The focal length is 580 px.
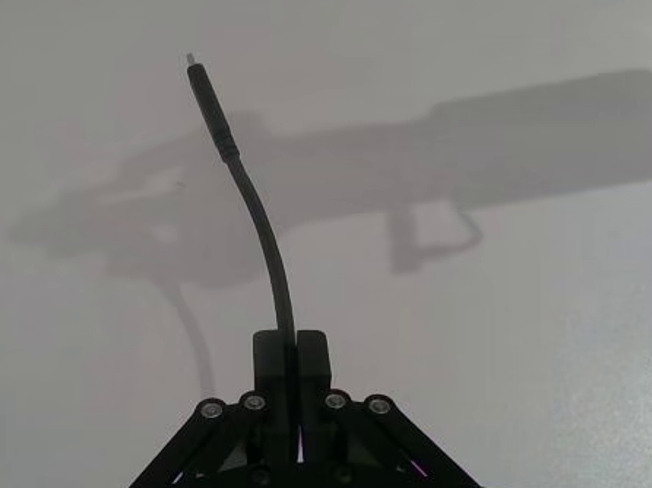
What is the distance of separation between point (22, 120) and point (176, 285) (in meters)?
0.166

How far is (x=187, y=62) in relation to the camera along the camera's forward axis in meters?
0.355

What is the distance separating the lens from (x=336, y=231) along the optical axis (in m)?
0.272

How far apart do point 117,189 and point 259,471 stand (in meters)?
0.222

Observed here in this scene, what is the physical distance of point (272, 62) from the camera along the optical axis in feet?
1.136

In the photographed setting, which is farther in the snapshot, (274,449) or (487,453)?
(487,453)

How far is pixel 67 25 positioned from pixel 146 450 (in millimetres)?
311

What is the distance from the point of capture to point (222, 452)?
0.129 meters

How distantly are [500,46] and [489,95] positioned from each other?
43 millimetres

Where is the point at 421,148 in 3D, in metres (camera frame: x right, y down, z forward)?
(0.047, -0.047, 0.296)

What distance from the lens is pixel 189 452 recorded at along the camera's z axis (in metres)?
0.127

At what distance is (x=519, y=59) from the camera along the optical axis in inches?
13.07

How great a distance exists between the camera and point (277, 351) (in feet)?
0.533

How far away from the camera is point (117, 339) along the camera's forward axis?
0.248m

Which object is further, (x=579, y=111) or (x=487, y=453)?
(x=579, y=111)

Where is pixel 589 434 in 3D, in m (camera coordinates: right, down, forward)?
(0.097, 0.070, 0.216)
